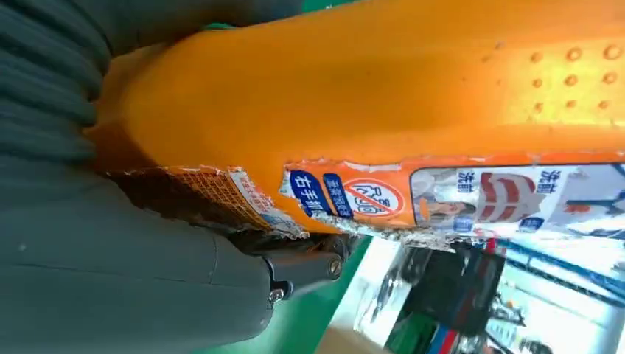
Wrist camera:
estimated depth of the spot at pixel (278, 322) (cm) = 49.6
